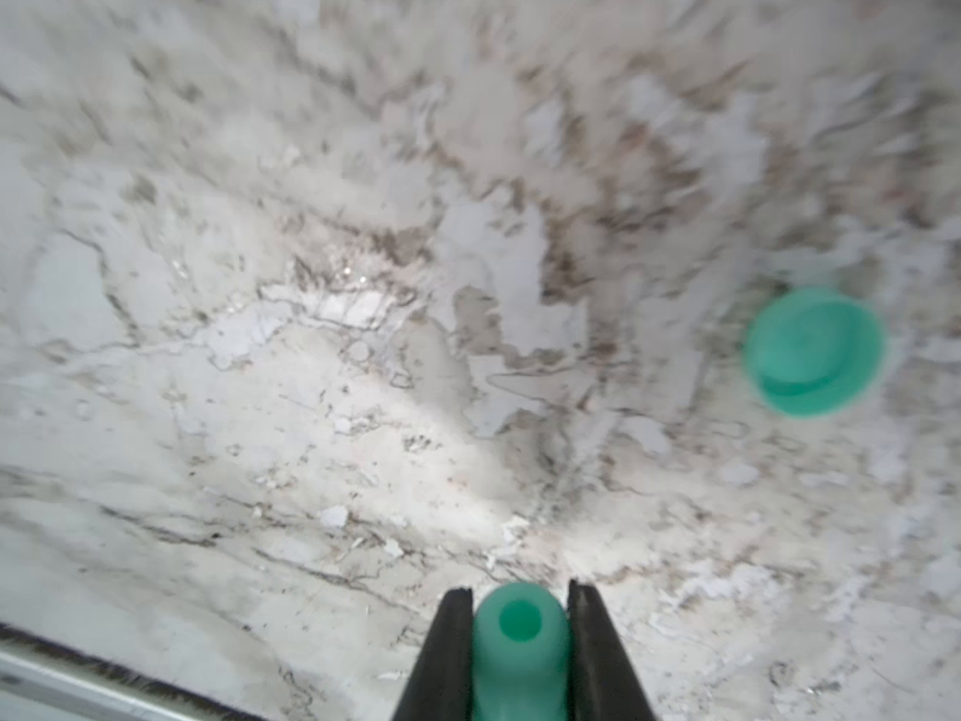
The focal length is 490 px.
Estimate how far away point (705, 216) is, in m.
0.096
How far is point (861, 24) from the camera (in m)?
0.082
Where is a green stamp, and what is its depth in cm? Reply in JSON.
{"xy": [520, 654], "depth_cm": 7.6}
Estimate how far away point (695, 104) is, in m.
0.088
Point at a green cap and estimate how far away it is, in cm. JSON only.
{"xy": [816, 351], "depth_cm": 10.4}
